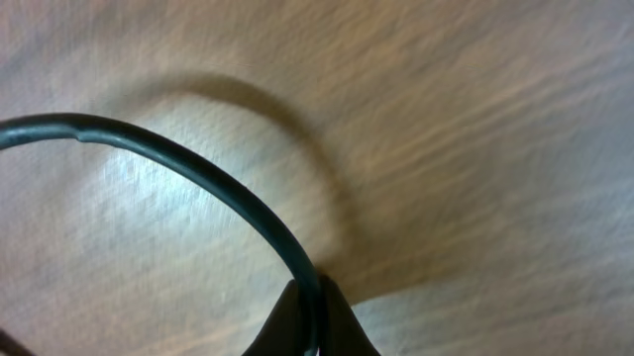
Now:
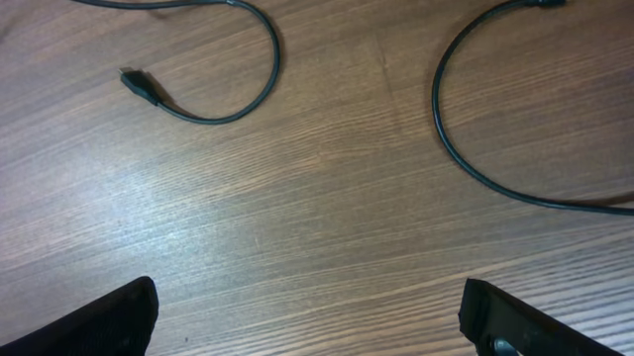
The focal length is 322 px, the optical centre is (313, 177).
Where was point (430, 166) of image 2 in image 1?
out of view
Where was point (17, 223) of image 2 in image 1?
out of view
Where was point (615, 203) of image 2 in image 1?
out of view
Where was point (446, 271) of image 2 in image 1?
out of view
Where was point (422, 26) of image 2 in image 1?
out of view
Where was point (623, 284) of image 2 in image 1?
out of view
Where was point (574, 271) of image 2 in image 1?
out of view
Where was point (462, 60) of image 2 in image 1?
out of view
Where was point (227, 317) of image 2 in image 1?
out of view
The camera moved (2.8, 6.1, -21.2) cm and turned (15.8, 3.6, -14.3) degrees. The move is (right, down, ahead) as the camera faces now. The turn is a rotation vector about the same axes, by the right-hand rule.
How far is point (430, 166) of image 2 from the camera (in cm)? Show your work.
Match in image 1: out of view, so can't triangulate
Estimated depth ≈ 27.5 cm
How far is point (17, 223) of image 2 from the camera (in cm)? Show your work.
Match in image 1: out of view, so can't triangulate
Estimated depth ≈ 33.7 cm
